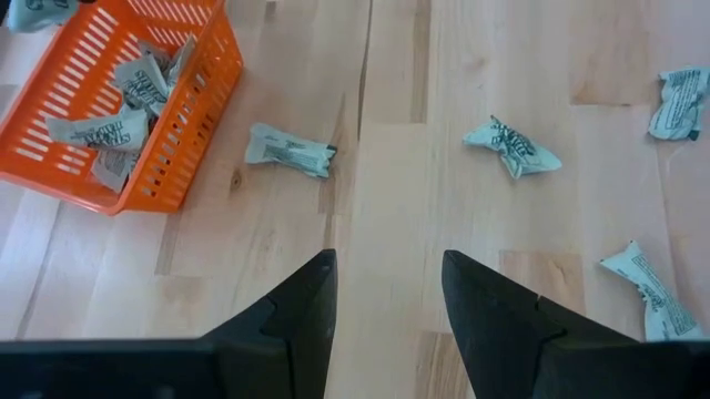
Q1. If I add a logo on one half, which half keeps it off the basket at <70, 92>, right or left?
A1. right

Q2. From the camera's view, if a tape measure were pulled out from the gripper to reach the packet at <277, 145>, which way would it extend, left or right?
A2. left

